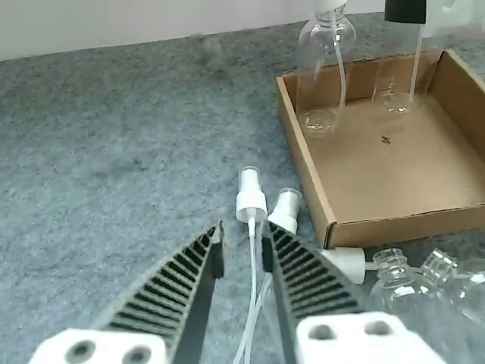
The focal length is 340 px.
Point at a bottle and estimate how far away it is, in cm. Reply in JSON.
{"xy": [327, 37], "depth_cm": 23.9}
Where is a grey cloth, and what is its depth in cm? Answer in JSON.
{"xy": [126, 142], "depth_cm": 31.9}
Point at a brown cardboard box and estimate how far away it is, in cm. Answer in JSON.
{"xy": [383, 182], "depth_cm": 26.6}
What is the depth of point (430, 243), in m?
0.235
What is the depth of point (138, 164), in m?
0.301
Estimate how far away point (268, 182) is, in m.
0.278
